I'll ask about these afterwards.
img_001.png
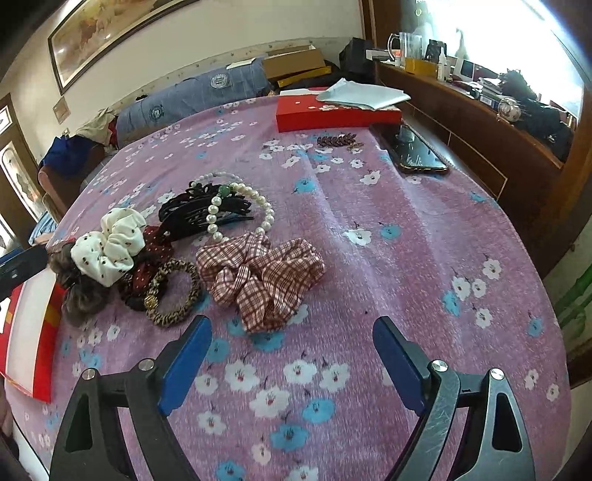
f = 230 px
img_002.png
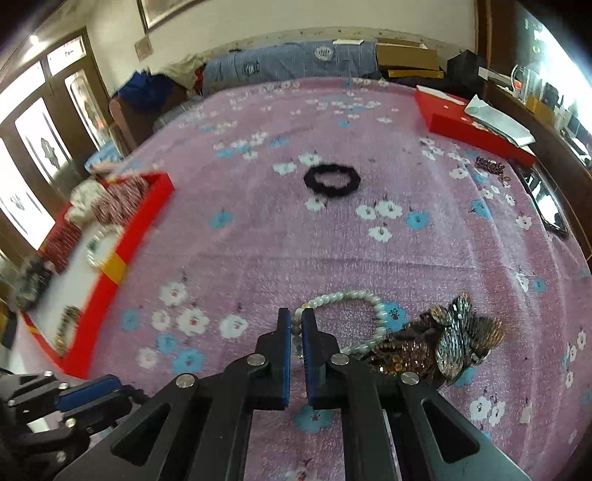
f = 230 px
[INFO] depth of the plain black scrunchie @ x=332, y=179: 22.9 cm
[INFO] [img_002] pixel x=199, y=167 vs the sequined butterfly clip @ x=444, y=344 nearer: The sequined butterfly clip @ x=444, y=344
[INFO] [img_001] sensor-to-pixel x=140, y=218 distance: 19.2 cm
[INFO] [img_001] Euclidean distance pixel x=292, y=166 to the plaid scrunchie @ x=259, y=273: 17.7 cm
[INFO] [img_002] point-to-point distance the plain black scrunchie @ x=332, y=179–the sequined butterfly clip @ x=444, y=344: 19.3 cm
